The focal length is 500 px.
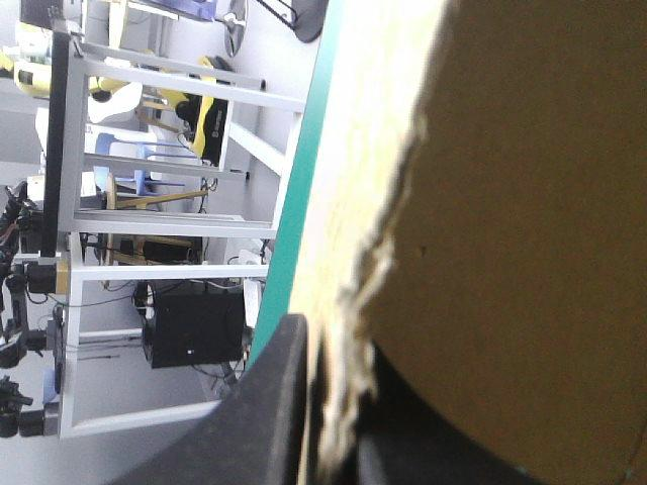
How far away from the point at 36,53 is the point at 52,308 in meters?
1.077

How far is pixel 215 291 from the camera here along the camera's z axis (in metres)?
2.340

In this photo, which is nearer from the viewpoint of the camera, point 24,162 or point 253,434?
point 253,434

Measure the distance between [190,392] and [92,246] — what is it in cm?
118.3

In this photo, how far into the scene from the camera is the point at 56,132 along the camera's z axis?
5.320 feet

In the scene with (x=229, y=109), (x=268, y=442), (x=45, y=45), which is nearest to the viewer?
(x=268, y=442)

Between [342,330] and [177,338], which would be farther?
[177,338]

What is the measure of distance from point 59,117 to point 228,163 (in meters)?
1.658

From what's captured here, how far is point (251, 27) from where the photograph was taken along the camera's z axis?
3.234 m

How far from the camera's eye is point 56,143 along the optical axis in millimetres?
1628

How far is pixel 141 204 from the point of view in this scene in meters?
3.467

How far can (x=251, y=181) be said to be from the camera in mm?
3096

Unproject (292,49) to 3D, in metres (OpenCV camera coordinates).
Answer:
(-0.145, -0.905, 2.687)

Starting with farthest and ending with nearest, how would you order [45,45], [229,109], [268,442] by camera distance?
[229,109] → [45,45] → [268,442]

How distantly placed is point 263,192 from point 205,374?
1.089 m

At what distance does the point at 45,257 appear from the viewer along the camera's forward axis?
70.10 inches

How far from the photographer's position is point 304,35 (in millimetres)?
2529

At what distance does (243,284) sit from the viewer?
2.439 meters

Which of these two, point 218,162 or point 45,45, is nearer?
point 45,45

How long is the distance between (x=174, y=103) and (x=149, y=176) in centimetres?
62.5

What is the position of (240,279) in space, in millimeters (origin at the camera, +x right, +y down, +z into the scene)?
(-389, 303, 2443)

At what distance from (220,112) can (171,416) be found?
182.6 centimetres

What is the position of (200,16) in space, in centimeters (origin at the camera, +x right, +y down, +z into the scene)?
(-49.8, -84.4, 211.0)
